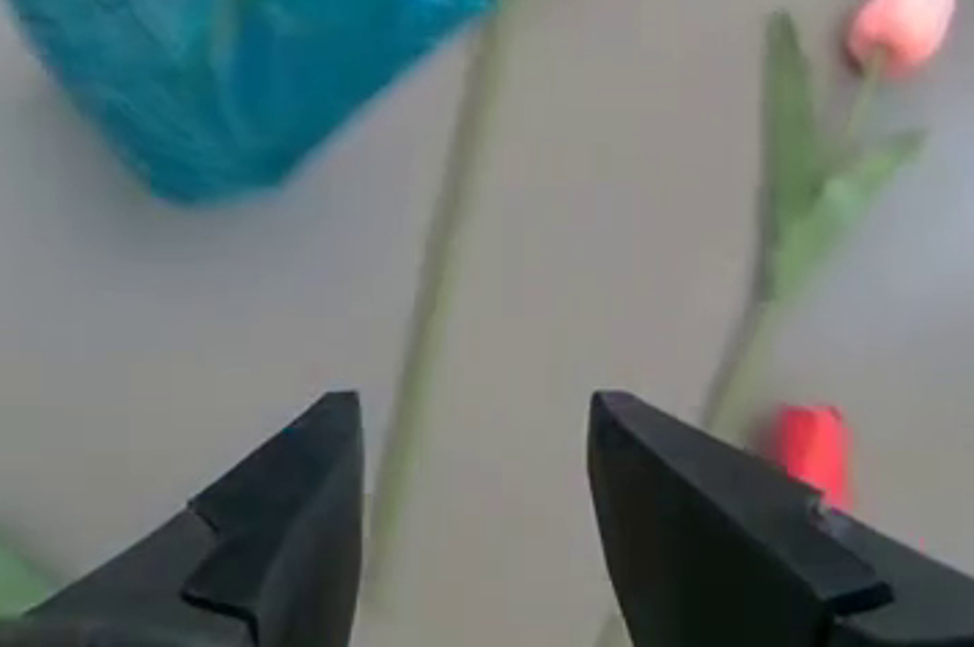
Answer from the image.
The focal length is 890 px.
From the fingertips, the distance to the loose green stem at pixel (434, 261) comes to 15.3 centimetres.
